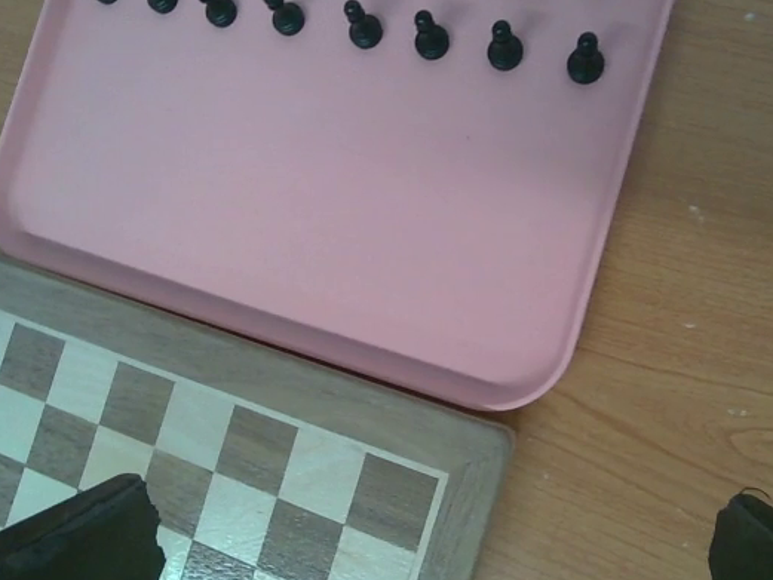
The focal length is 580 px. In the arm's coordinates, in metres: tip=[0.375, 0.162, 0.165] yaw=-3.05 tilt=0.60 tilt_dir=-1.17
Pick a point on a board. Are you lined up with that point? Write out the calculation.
Board: pixel (324, 499)
Where the gripper would land if lowered straight down: (510, 442)
Offset right in the picture ≈ -0.075 m
Offset up in the picture ≈ -0.024 m
Picture right, in the arm's axes = (cos(yaw), sin(yaw)) = (cos(-3.05), sin(-3.05)) = (-0.996, -0.091)
Picture up, in the arm's axes = (-sin(yaw), cos(yaw)) = (0.091, -0.996)
Move = offset right × picture right + offset up × picture up = -0.075 × (-0.996, -0.091) + (-0.024) × (0.091, -0.996) = (0.073, 0.031) m
Target = tip + move = (0.375, 0.162) + (0.073, 0.031) = (0.448, 0.193) m
Distance to move = √(0.073² + 0.031²) = 0.079 m
Lined up (within 0.02 m)? 0.079 ≥ 0.02, so no
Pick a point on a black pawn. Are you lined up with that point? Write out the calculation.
Black pawn: pixel (218, 6)
Where the gripper would land if lowered straight down: (510, 442)
Offset right in the picture ≈ -0.141 m
Offset up in the picture ≈ 0.204 m
Picture right, in the arm's axes = (cos(yaw), sin(yaw)) = (cos(-3.05), sin(-3.05)) = (-0.996, -0.091)
Picture up, in the arm's axes = (-sin(yaw), cos(yaw)) = (0.091, -0.996)
Move = offset right × picture right + offset up × picture up = -0.141 × (-0.996, -0.091) + 0.204 × (0.091, -0.996) = (0.159, -0.190) m
Target = tip + move = (0.375, 0.162) + (0.159, -0.190) = (0.534, -0.028) m
Distance to move = √(0.159² + (-0.190)²) = 0.248 m
Lined up (within 0.02 m)? 0.248 ≥ 0.02, so no
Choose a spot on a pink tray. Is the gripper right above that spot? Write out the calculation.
Pink tray: pixel (380, 211)
Where the gripper would land if lowered straight down: (510, 442)
Offset right in the picture ≈ -0.059 m
Offset up in the picture ≈ 0.099 m
Picture right, in the arm's axes = (cos(yaw), sin(yaw)) = (cos(-3.05), sin(-3.05)) = (-0.996, -0.091)
Picture up, in the arm's axes = (-sin(yaw), cos(yaw)) = (0.091, -0.996)
Move = offset right × picture right + offset up × picture up = -0.059 × (-0.996, -0.091) + 0.099 × (0.091, -0.996) = (0.068, -0.093) m
Target = tip + move = (0.375, 0.162) + (0.068, -0.093) = (0.443, 0.069) m
Distance to move = √(0.068² + (-0.093)²) = 0.115 m
Lined up (within 0.02 m)? 0.115 ≥ 0.02, so no
